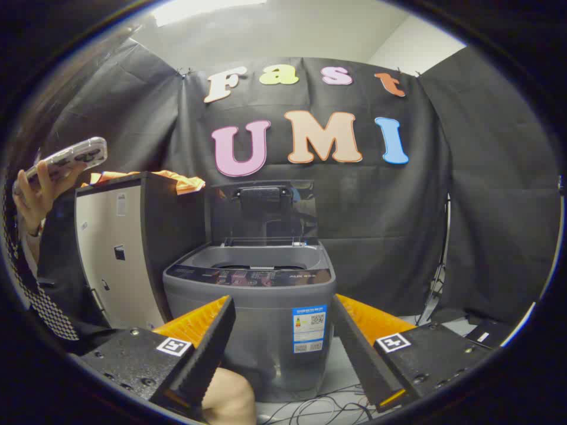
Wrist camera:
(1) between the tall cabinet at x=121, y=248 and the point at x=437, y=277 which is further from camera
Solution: the point at x=437, y=277
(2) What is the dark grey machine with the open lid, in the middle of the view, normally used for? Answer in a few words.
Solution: washing clothes
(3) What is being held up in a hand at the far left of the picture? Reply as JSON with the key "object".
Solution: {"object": "phone"}
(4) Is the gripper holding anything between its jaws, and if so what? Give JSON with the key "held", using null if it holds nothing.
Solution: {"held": null}
